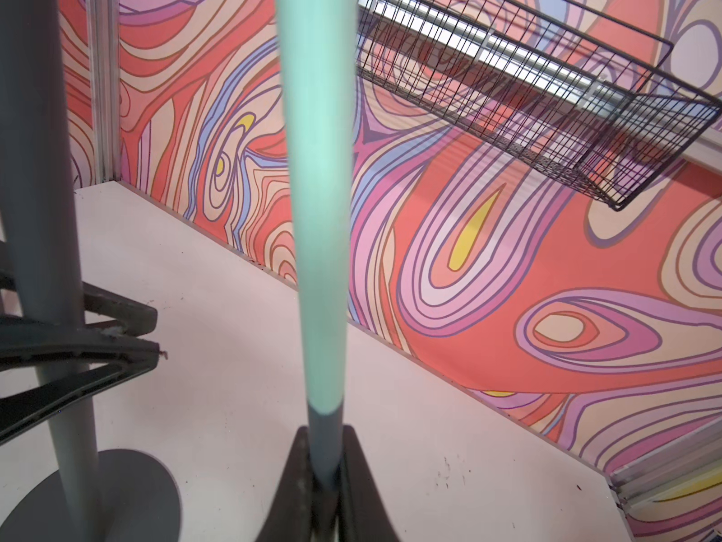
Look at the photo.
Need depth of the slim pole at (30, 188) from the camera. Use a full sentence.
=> In camera coordinates, the slim pole at (30, 188) has a depth of 77 mm.
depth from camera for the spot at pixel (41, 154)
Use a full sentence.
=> The spot at pixel (41, 154) sits 75 mm from the camera.
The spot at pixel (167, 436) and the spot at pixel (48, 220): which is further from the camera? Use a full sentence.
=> Depth comparison of the spot at pixel (167, 436) and the spot at pixel (48, 220): the farther is the spot at pixel (167, 436).
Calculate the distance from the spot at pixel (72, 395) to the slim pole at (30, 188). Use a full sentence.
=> Between the spot at pixel (72, 395) and the slim pole at (30, 188), the distance is 90 mm.
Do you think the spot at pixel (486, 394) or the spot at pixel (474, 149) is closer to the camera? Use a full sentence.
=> Of the spot at pixel (486, 394) and the spot at pixel (474, 149), the one in front from the camera's view is the spot at pixel (474, 149).
